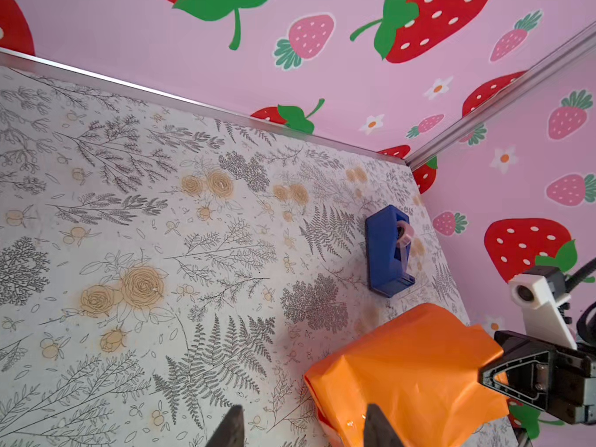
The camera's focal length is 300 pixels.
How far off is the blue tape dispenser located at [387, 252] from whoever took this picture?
52.2 cm
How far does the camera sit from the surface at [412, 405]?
28.6 cm
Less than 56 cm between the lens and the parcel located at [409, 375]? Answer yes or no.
yes
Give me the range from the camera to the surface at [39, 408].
22.9 cm
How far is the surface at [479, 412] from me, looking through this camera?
29.0 cm
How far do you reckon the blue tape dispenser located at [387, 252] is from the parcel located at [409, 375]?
25.2 cm
